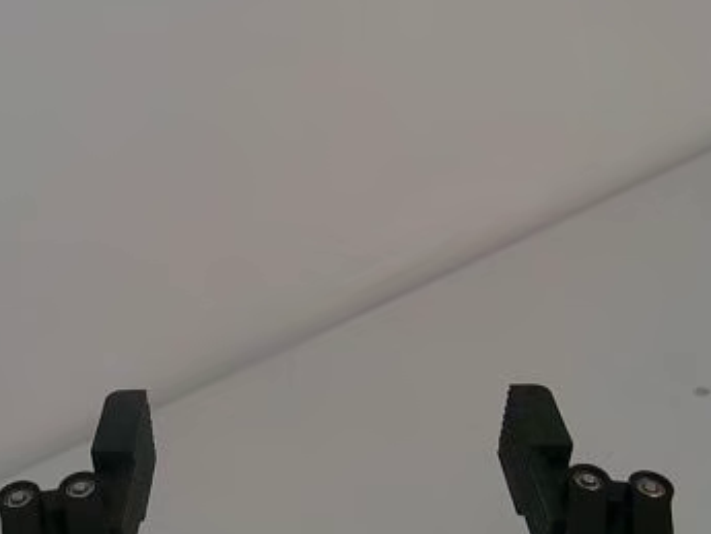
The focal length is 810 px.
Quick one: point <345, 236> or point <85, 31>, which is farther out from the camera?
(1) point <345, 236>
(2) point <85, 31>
1
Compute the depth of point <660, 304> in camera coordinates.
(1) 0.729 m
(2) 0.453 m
2
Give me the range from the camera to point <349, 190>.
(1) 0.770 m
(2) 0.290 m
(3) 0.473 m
3
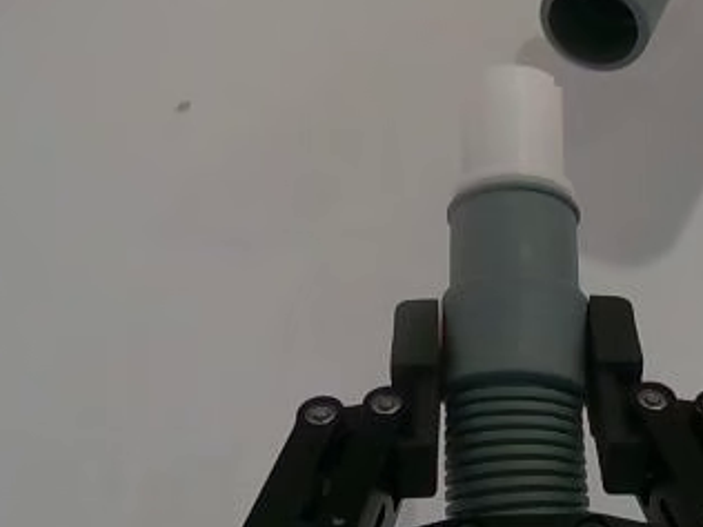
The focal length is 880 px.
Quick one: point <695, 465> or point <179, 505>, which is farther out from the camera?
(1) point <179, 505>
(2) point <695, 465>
1
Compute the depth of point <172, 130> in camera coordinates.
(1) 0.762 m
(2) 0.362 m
2
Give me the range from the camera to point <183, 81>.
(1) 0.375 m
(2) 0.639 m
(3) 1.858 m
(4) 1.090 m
1
